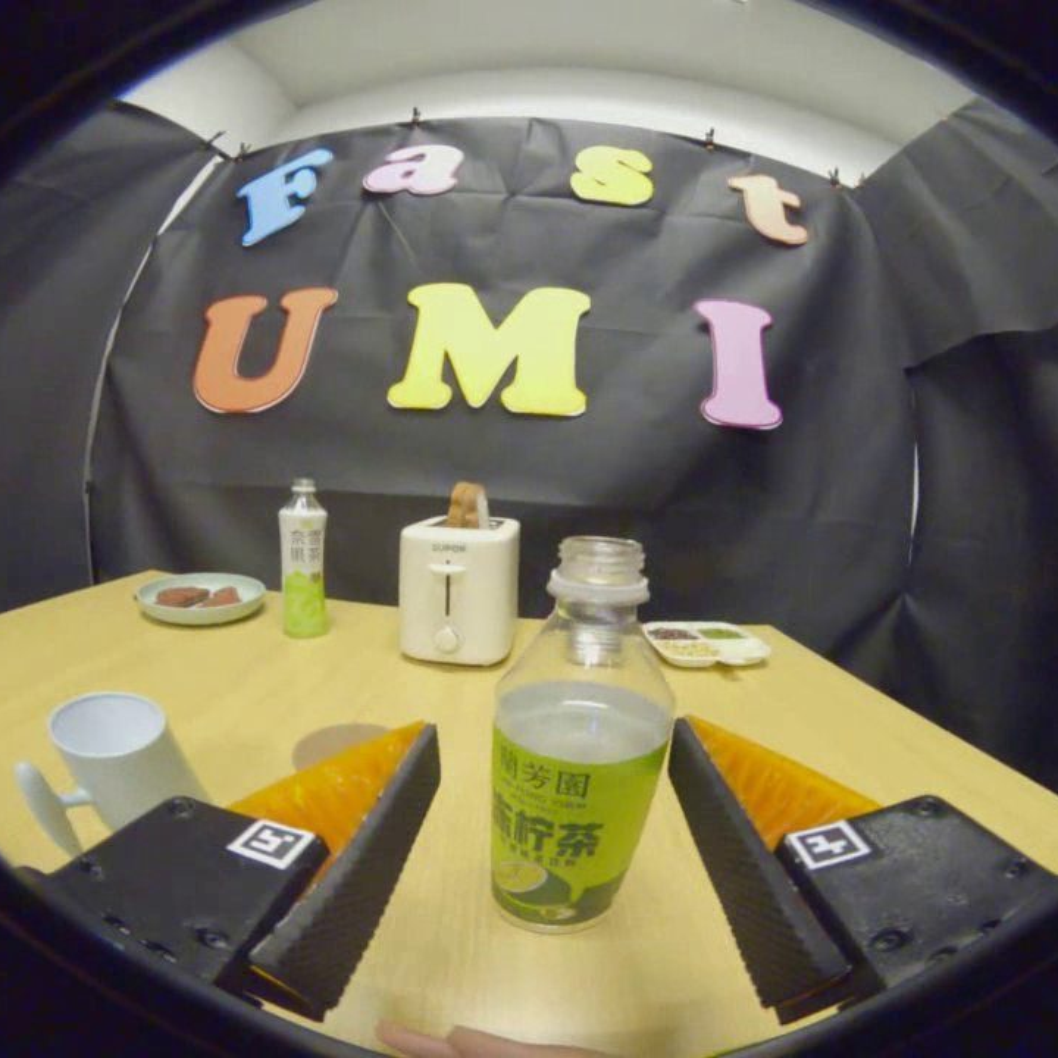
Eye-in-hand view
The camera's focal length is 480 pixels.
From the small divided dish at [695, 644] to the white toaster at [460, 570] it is 30 cm.
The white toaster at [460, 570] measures 12 cm across.
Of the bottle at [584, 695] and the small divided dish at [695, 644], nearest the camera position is the bottle.
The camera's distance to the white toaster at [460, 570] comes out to 45 cm.
